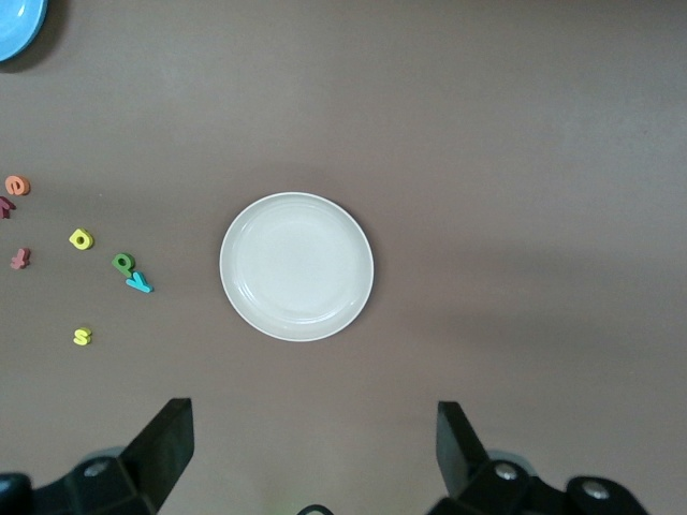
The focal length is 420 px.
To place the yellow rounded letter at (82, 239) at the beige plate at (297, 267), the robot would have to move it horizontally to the right in the image.
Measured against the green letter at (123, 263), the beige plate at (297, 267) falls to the right in the image.
